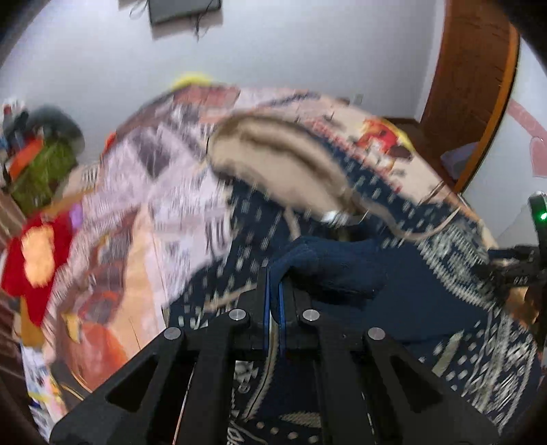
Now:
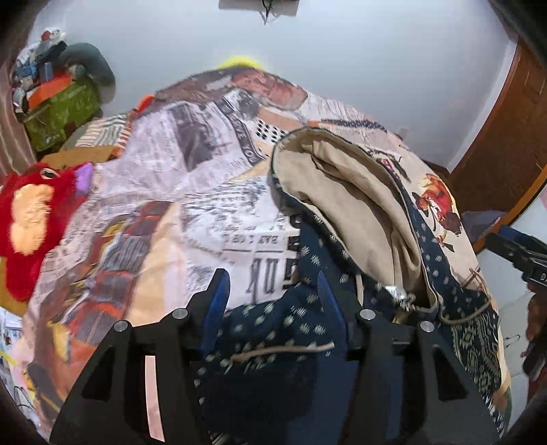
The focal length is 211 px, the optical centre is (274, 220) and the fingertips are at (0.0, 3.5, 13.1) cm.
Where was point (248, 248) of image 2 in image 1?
[199, 217]
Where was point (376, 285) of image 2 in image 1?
[305, 213]
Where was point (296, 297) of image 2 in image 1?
[240, 241]
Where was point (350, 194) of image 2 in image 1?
[274, 153]
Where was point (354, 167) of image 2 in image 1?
[270, 131]
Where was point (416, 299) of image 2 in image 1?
[349, 217]
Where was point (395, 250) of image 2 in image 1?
[322, 184]
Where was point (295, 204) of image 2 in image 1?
[223, 173]
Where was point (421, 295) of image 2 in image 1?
[356, 215]
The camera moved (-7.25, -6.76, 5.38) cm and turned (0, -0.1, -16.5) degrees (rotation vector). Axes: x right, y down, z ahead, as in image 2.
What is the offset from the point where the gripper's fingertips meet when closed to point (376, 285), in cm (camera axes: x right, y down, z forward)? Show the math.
Same point in image 1: (305, 213)
Lens distortion: too large to triangulate
Estimated depth ~ 20.3 cm
Right of the camera ~ 11.3 cm
Down from the camera ~ 7.1 cm
Offset = (right, down, depth) - fingertips = (11.3, 7.1, 20.3) - (0.0, 3.5, 13.1) = (11.3, 3.6, 7.2) cm
Between the fingers? no
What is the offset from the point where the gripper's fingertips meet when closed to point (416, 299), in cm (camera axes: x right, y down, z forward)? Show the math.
Same point in image 1: (349, 217)
Lens distortion: too large to triangulate
Estimated depth ~ 19.6 cm
Right of the camera ~ 17.0 cm
Down from the camera ~ 9.4 cm
Offset = (right, down, depth) - fingertips = (17.0, 9.4, 19.6) - (0.0, 3.5, 13.1) = (17.0, 5.9, 6.5) cm
Between the fingers? no
